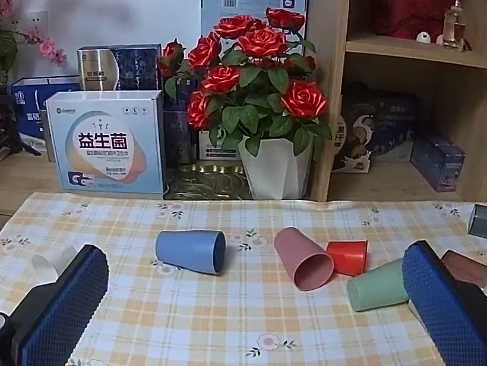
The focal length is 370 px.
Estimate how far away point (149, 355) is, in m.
0.41
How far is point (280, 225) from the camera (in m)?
0.71
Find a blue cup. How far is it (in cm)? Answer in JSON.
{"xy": [197, 250], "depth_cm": 55.1}
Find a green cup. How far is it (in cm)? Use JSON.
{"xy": [379, 288], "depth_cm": 48.7}
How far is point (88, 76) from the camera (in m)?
0.85
